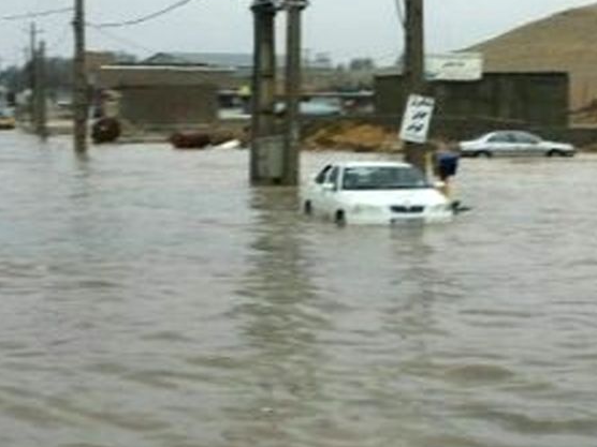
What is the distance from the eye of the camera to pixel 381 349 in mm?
12991

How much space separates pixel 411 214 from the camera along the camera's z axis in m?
25.9

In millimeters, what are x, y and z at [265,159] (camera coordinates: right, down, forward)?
(-893, -1751, 41652)

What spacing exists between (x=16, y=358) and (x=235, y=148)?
60296 millimetres

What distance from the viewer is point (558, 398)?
10682 mm

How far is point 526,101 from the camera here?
79286 mm

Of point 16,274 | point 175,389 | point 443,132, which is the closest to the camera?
point 175,389

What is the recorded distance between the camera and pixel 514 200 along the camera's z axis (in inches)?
1404

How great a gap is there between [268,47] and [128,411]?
32412 millimetres

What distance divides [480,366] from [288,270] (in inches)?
306

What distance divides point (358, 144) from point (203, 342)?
61.5 metres

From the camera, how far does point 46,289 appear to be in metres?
17.6

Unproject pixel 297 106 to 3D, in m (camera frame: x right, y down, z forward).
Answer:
(-0.02, -3.11, 40.76)

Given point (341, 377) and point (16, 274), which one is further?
point (16, 274)

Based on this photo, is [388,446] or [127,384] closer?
[388,446]

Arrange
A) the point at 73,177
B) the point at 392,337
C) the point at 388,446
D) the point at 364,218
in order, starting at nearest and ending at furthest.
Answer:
the point at 388,446 < the point at 392,337 < the point at 364,218 < the point at 73,177

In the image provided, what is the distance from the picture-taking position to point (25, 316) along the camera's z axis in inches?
596

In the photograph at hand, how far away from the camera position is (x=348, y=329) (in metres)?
14.3

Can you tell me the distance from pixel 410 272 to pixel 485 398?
8.50m

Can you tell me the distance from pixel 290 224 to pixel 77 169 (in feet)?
87.5

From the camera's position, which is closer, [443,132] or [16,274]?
[16,274]

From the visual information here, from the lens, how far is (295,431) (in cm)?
951

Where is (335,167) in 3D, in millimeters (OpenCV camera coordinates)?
(678, -1025, 28203)
